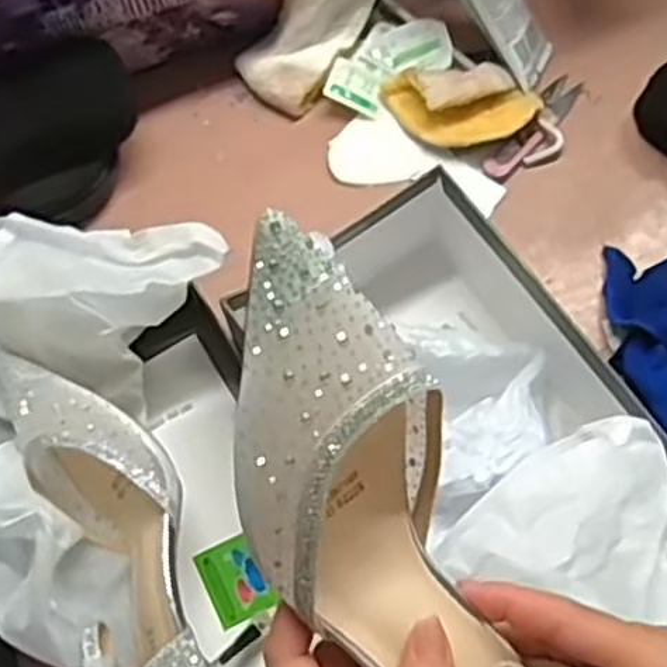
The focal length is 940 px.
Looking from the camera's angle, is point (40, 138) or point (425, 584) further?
point (40, 138)

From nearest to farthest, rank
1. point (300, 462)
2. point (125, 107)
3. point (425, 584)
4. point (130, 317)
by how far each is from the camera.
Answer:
point (300, 462), point (425, 584), point (130, 317), point (125, 107)

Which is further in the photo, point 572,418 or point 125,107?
point 125,107

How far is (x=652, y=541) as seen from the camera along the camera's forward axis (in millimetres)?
429

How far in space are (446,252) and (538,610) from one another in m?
0.319

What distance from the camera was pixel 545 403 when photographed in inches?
22.45

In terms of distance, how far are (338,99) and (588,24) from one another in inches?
7.69

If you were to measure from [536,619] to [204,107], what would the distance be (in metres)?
0.475

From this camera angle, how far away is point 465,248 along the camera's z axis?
61.4 centimetres

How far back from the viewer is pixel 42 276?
538 millimetres

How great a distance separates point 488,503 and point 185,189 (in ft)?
1.145

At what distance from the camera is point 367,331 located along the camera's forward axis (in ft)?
1.014

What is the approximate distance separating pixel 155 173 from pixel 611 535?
41.2 cm

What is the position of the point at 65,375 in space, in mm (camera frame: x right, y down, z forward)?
(-159, 26, 569)

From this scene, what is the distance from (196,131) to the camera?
68.9cm

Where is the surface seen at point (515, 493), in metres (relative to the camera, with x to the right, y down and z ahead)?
(0.085, 0.074, 0.424)

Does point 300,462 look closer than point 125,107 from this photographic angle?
Yes

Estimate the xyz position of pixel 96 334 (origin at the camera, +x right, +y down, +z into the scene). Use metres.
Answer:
(-0.133, 0.002, 0.540)

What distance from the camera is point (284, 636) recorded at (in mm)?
338

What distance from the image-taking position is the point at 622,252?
24.69 inches

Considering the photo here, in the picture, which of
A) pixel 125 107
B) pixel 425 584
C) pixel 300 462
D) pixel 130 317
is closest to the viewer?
pixel 300 462

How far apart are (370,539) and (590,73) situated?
0.457m

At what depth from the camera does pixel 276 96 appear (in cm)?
68.0
